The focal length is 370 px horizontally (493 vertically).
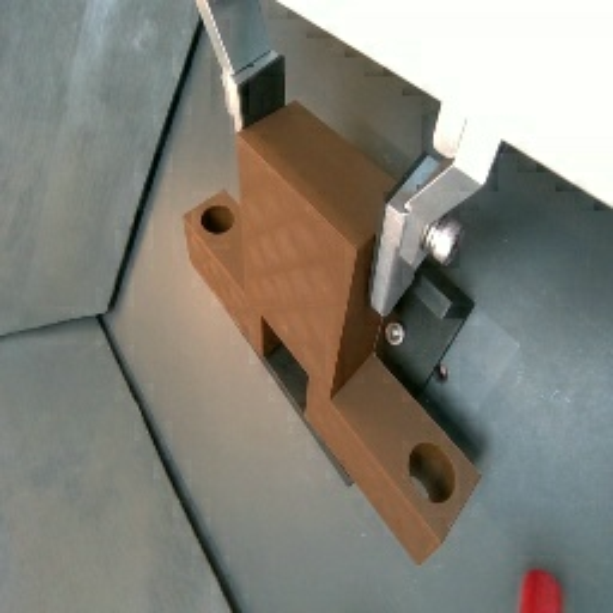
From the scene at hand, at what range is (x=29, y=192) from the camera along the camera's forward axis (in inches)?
13.29

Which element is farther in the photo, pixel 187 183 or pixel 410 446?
pixel 187 183

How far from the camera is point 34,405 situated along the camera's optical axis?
0.35m

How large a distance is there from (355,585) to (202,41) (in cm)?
32.2

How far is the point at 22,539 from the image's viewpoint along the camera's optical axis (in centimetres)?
29.9

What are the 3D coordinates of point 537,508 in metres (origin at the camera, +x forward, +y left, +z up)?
(0.170, -0.109, -0.070)

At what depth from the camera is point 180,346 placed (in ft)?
1.05

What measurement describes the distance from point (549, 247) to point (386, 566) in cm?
15.3

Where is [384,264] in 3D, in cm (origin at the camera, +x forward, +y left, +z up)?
(11.7, -2.7, 1.0)

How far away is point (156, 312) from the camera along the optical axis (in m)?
0.34

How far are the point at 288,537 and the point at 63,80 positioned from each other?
326 mm

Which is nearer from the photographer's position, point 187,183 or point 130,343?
point 187,183

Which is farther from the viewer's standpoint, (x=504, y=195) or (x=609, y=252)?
(x=504, y=195)

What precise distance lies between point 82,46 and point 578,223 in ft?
1.17

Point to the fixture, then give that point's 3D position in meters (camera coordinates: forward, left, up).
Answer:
(384, 444), at (0.158, -0.036, -0.044)

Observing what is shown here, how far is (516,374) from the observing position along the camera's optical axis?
0.18 meters

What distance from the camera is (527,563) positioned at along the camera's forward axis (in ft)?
0.56

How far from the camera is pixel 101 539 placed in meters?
0.30
